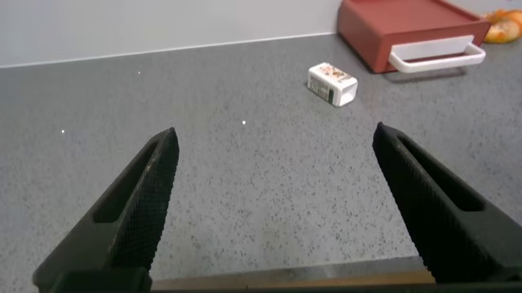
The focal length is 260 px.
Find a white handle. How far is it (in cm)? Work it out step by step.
Position in the image: (453, 45)
Edges: (388, 60), (481, 48)
Apparent size = sqrt((481 - 388)^2 + (60 - 48)^2) = 94 px
Physical size ≈ 15.8 cm
Distance from the camera = focal length * physical size / apparent size = 260 * 15.8 / 94 = 43.7 cm
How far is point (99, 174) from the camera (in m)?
0.374
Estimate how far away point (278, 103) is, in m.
0.465
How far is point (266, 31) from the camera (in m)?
0.654
